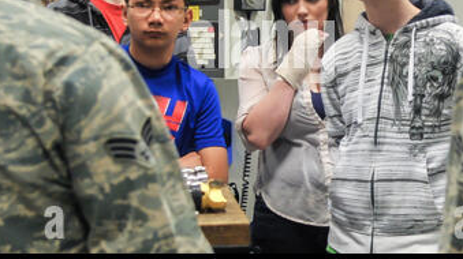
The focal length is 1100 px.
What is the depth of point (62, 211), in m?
2.10
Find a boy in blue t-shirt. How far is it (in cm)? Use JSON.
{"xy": [167, 70], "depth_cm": 336.7}
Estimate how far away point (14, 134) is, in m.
2.06
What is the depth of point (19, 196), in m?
2.07
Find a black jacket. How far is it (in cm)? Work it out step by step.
Location: (99, 21)
Edges: (53, 2), (194, 57)
Size in the image = √((194 − 53)² + (57 − 2)²) = 151 px
True size ≈ 51.3 cm
Distance = focal length × true size / size in the image = 1100 × 51.3 / 151 = 373.7 cm
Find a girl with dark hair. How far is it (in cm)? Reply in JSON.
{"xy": [291, 111], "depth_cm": 343.3}
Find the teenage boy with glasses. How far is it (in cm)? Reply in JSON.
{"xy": [389, 100], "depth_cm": 305.2}
